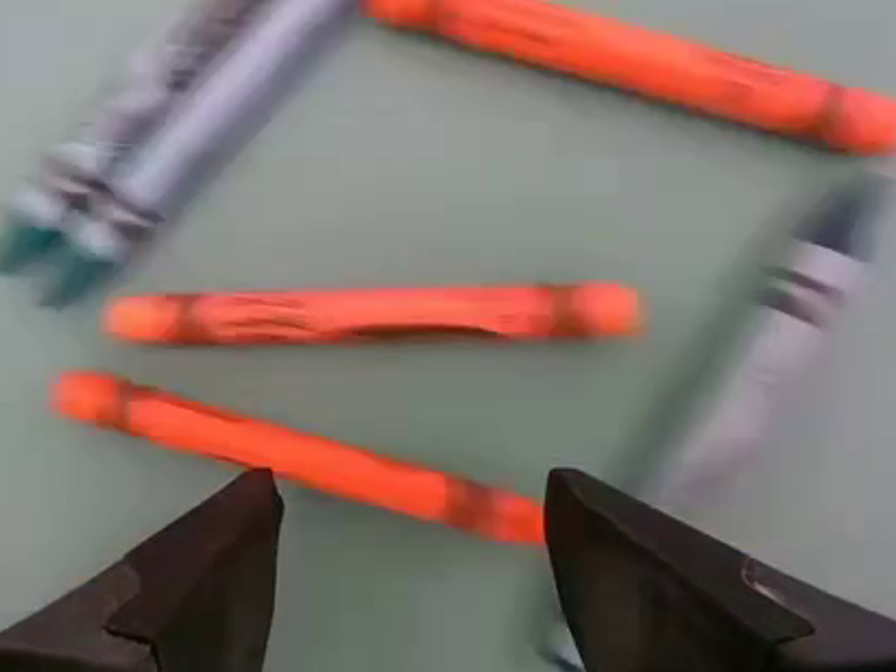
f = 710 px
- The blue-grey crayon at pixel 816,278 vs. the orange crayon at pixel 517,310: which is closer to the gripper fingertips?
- the orange crayon
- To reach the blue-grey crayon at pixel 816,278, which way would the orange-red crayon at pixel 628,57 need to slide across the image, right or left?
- right
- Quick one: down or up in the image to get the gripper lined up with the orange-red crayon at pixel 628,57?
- up
